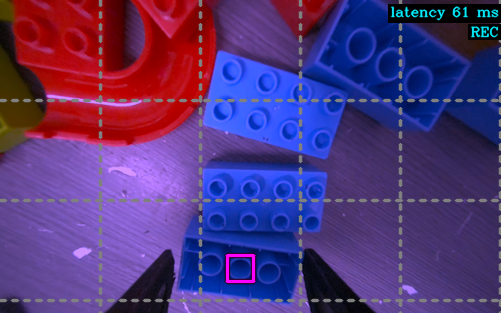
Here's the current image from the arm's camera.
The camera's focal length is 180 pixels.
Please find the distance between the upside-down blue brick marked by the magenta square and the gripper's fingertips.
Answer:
Distance is 0.7 centimetres.
